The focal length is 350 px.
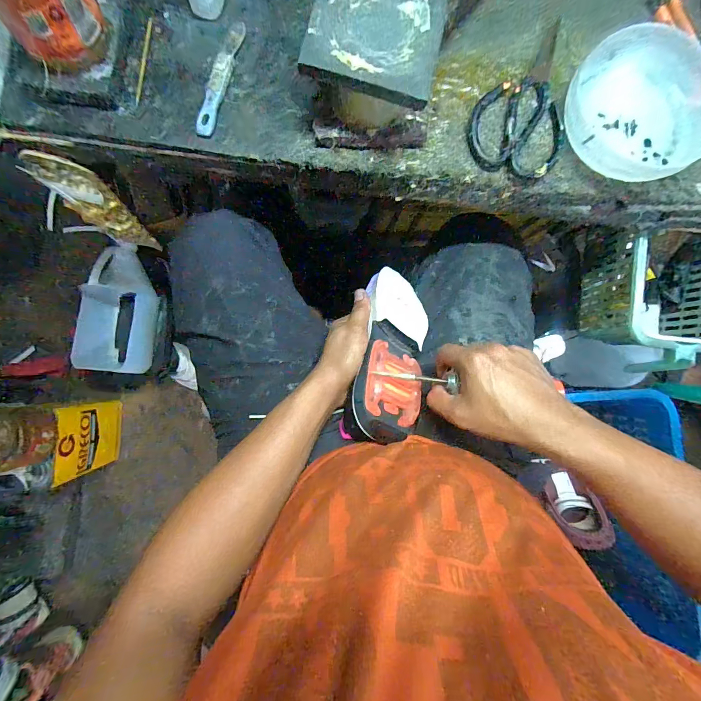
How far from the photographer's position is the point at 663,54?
14.21 inches

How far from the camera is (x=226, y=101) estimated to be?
0.36 metres

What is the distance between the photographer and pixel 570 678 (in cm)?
16.5

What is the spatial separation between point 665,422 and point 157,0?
1.01 m

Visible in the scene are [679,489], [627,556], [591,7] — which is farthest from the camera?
[591,7]

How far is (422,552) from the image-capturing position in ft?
0.79

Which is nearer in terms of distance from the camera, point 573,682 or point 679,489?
point 573,682

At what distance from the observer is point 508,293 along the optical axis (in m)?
0.46

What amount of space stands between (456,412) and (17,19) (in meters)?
0.52

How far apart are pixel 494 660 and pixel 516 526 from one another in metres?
0.12

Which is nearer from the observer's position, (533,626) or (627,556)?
(533,626)

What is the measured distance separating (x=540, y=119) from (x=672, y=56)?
0.14 m

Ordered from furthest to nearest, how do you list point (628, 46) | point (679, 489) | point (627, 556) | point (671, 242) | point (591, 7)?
point (671, 242)
point (591, 7)
point (628, 46)
point (627, 556)
point (679, 489)

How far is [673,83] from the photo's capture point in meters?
0.37

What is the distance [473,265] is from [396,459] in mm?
295

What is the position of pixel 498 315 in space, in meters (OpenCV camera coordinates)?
(0.188, -0.044, 0.444)

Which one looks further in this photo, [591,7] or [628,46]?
[591,7]

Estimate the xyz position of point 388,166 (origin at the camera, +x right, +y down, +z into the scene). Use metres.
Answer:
(0.041, -0.196, 0.371)

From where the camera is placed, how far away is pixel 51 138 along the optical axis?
366mm

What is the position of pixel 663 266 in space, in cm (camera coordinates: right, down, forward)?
(47.2, -12.6, 52.5)

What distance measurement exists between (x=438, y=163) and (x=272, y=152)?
176 mm

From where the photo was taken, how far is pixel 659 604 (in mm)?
288

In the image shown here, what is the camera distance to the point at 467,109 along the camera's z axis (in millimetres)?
373
